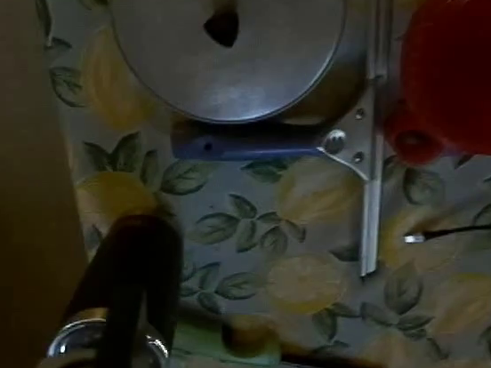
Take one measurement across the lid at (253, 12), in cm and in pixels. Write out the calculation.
Real span ~ 15.3 cm
Opposite edges: (112, 12), (344, 12)
Span in pixels = 344 - 112 = 232 px
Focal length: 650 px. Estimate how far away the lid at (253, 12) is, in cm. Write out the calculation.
Depth = focal length * real span / span in pixels = 650 * 15.3 / 232 = 42.9 cm
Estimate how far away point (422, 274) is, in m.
0.608
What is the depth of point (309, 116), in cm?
52.6
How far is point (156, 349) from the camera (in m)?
0.467
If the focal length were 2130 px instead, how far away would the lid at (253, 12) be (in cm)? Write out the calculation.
Depth = focal length * real span / span in pixels = 2130 * 15.3 / 232 = 140.5 cm
